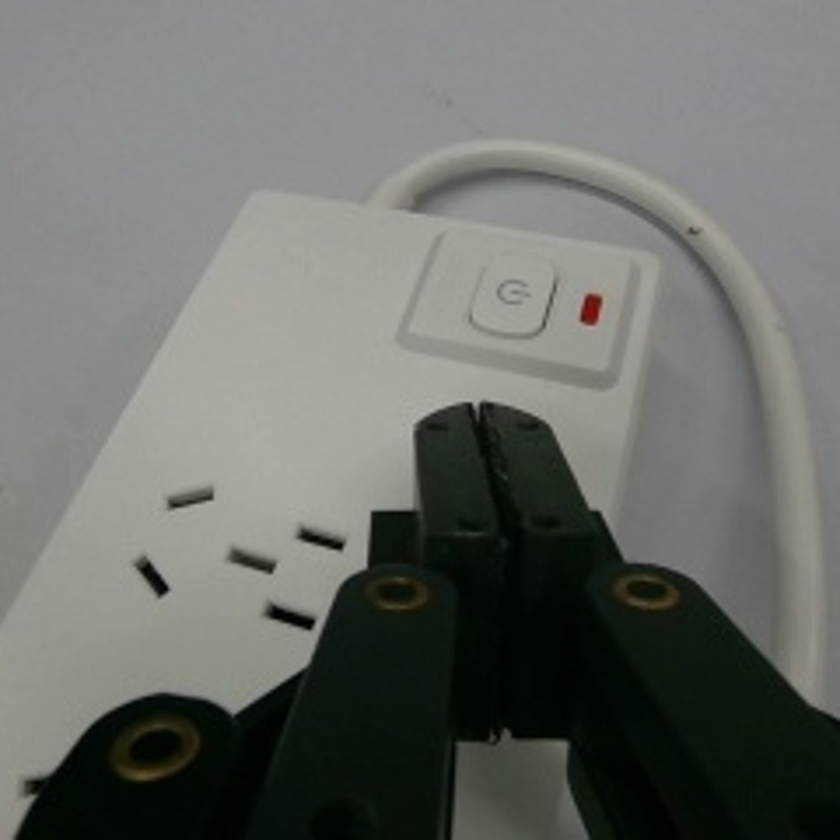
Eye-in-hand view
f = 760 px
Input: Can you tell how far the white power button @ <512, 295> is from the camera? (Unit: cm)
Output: 13.5 centimeters
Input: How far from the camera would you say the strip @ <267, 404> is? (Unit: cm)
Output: 13.0 centimeters
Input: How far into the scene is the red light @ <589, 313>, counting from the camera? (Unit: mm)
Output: 131 millimeters
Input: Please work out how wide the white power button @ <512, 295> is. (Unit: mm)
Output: 13 millimeters
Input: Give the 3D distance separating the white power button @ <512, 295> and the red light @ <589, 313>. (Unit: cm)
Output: 1.4 centimeters
